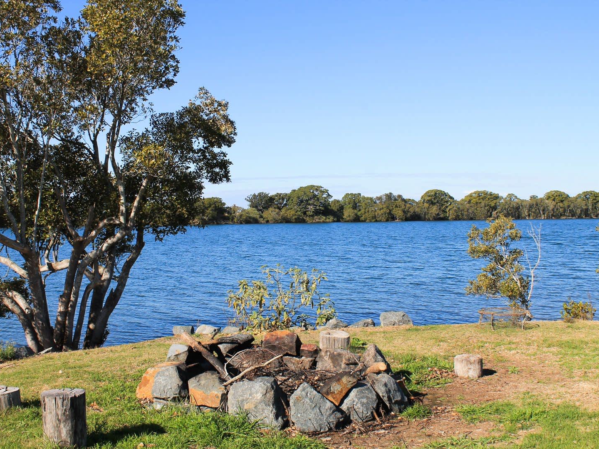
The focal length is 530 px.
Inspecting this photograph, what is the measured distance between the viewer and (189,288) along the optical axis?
37085mm

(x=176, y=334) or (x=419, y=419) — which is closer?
(x=419, y=419)

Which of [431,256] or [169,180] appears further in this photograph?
[431,256]

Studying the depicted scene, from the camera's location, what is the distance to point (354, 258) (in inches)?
2198

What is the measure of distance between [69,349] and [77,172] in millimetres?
5960

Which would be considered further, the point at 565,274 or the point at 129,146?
the point at 565,274

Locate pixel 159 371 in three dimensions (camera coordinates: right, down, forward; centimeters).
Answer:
(-256, 269, 961)

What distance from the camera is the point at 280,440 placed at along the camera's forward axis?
7813 millimetres

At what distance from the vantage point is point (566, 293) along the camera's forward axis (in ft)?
109

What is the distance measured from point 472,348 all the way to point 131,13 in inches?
517

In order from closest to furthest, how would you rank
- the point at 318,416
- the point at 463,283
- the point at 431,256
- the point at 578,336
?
the point at 318,416 < the point at 578,336 < the point at 463,283 < the point at 431,256

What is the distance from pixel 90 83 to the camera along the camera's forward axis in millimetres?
16227

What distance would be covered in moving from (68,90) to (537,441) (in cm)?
1523

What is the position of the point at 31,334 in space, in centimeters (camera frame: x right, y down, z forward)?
(-850, 351, 1661)

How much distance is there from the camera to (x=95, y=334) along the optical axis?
19166 mm

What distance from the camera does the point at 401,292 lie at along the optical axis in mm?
34311

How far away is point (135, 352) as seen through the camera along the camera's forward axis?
46.9 feet

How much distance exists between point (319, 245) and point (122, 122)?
6012 cm

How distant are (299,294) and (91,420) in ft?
36.8

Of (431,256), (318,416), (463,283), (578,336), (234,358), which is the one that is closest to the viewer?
(318,416)

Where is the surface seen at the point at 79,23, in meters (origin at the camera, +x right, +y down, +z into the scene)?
(-6.94, -6.35, 16.50)

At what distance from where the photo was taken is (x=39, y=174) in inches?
652

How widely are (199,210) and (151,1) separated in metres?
7.56
